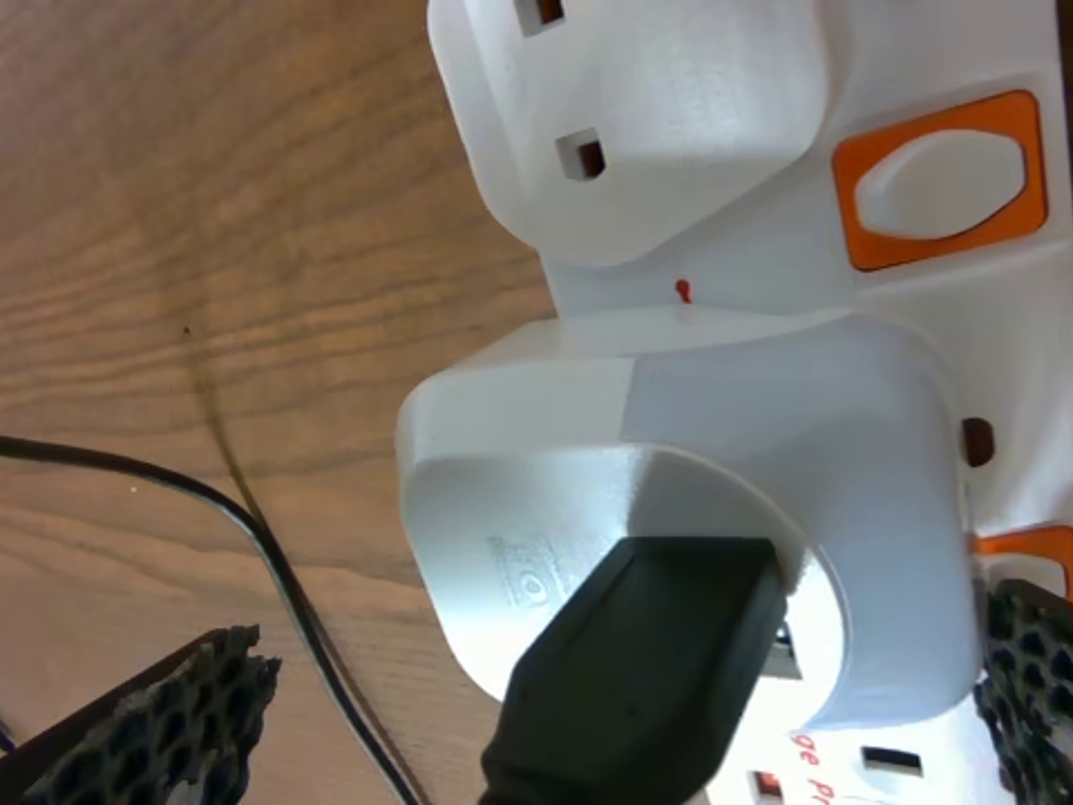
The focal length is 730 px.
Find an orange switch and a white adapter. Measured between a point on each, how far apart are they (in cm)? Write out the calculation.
Orange switch: pixel (944, 184), depth ~ 8.0 cm
White adapter: pixel (689, 515), depth ~ 6.9 cm
Difference in the image plane ~ 4.6 cm
Depth difference = 8.0 - 6.9 = 1.1 cm
Distance = sqrt(difference in the image plane**2 + depth difference**2) = sqrt(4.6**2 + 1.1**2) = 4.7 cm
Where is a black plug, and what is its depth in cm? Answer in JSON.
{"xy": [651, 658], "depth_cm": 5.4}
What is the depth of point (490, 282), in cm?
14.2
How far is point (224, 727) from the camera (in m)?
0.087
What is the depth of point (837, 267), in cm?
8.7
